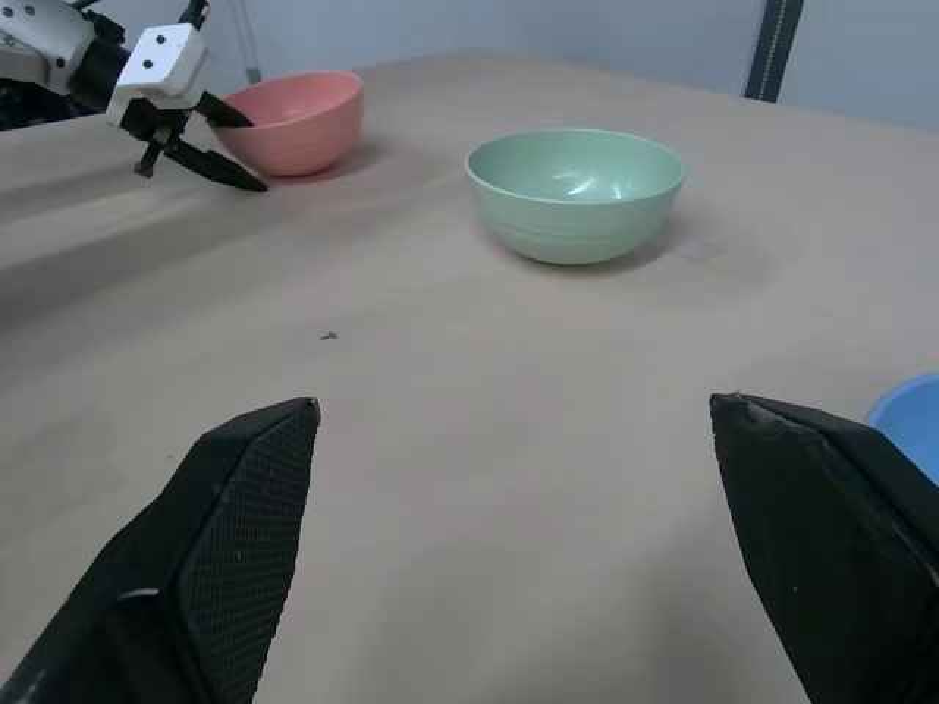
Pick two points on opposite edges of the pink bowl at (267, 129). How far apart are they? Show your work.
Physical span ≈ 11.1 cm
Edges: (215, 136), (361, 117)
Span in pixels = sqrt((361 - 215)^2 + (136 - 117)^2) = 147 px
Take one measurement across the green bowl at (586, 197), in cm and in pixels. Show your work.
Physical span ≈ 10.7 cm
Edges: (476, 197), (675, 197)
Span in pixels = 675 - 476 = 199 px
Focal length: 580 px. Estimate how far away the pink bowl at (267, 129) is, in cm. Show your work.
Depth = focal length * physical span / span in pixels = 580 * 11.1 / 147 = 43.8 cm
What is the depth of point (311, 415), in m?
0.100
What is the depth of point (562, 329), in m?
0.294
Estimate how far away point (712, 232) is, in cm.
37.5
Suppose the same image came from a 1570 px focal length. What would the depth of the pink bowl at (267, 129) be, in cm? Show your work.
Depth = focal length * physical span / span in pixels = 1570 * 11.1 / 147 = 118.6 cm
